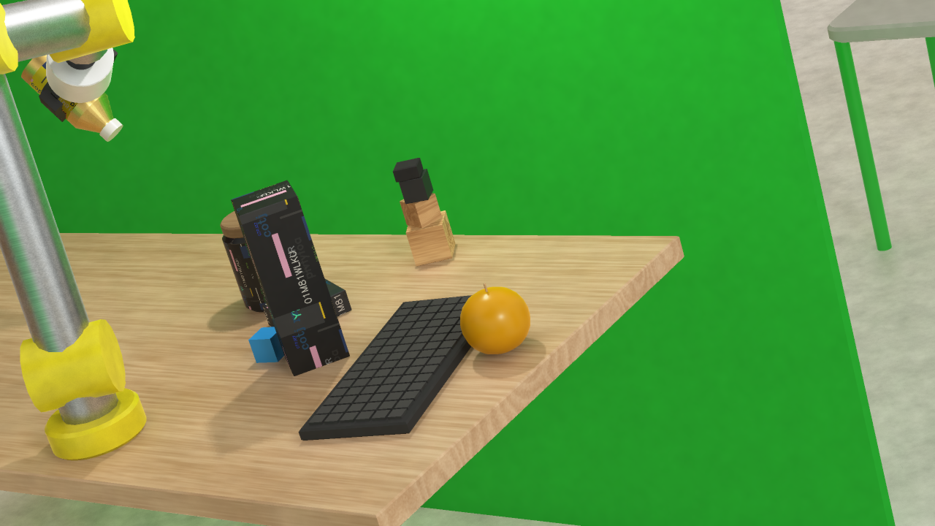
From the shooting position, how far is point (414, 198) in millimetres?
2401

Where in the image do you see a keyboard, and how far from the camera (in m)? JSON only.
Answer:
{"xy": [394, 373], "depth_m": 2.106}

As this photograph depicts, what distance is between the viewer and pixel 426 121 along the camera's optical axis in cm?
287.0

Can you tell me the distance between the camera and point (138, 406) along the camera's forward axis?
2190mm

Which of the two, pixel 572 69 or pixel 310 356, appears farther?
pixel 572 69

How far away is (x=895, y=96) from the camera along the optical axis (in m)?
4.480

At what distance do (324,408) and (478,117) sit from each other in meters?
0.839

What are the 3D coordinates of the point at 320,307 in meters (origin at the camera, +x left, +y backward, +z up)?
(0.168, -2.198, -0.051)

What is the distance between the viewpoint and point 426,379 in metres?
2.069

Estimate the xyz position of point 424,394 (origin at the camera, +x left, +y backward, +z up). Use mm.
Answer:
(46, -2045, -139)

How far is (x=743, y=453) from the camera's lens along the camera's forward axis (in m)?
2.817

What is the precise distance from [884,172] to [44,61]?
7.009ft

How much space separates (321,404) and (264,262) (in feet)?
0.603

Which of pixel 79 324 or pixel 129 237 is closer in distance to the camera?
pixel 79 324

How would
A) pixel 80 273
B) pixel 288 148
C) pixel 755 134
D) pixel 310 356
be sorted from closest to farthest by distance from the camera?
pixel 310 356
pixel 755 134
pixel 80 273
pixel 288 148

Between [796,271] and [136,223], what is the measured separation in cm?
127.2

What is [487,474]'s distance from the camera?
3.151m

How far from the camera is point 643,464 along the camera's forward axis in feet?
9.650
